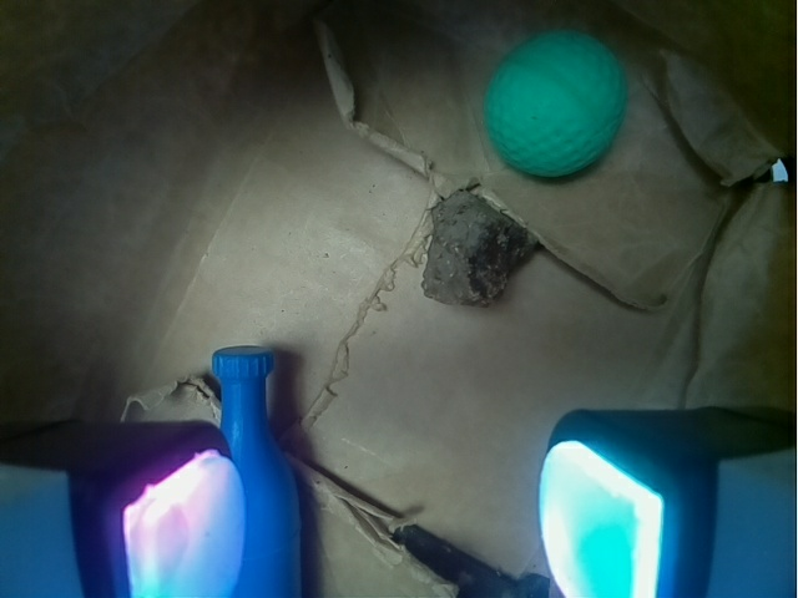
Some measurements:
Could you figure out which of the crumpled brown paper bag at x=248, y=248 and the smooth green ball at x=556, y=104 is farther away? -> Between the crumpled brown paper bag at x=248, y=248 and the smooth green ball at x=556, y=104, the greater distance from the camera belongs to the crumpled brown paper bag.
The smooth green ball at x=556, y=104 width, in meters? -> To grasp the smooth green ball at x=556, y=104, the gripper must open about 0.038 meters.
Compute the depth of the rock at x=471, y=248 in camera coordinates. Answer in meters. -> The z-distance from the camera to the rock at x=471, y=248 is 0.107 meters.
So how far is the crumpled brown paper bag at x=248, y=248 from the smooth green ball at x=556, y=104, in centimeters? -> The crumpled brown paper bag at x=248, y=248 and the smooth green ball at x=556, y=104 are 10.7 centimeters apart.
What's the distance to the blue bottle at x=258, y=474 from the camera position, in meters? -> The estimated depth of the blue bottle at x=258, y=474 from the camera is 0.120 meters.
